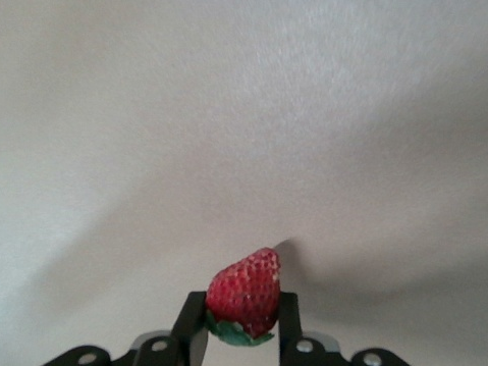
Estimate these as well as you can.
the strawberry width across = 2.7 cm
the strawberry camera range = 14.2 cm
